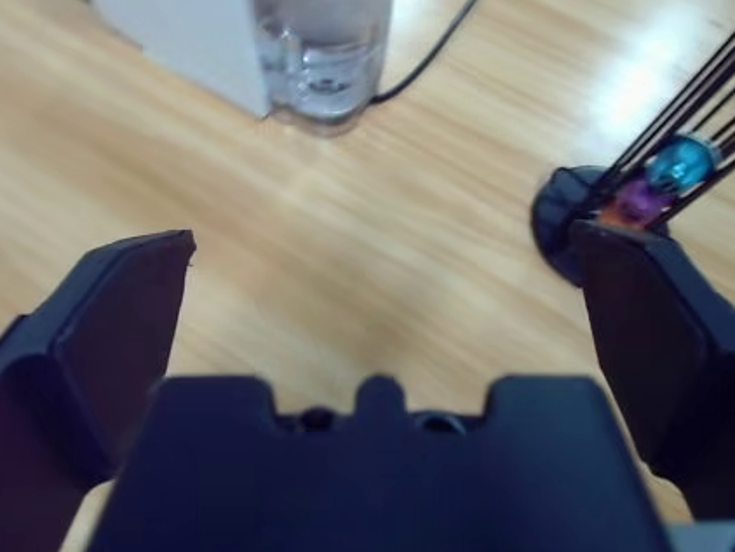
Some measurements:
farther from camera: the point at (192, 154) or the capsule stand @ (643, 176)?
point at (192, 154)
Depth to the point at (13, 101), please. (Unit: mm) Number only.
421
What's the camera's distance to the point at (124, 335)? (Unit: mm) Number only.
91
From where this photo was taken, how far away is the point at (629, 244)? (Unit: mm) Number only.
95
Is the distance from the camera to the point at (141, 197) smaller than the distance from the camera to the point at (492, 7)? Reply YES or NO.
YES.
